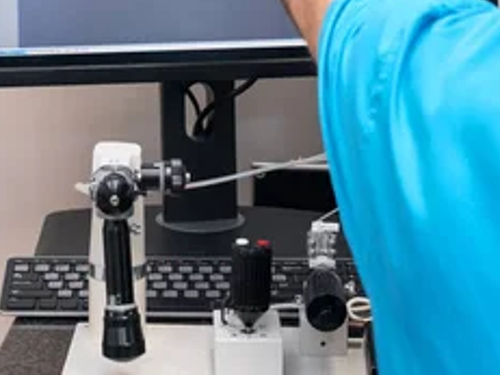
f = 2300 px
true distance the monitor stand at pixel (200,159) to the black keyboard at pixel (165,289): 0.21 m.
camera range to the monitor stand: 2.31 m.
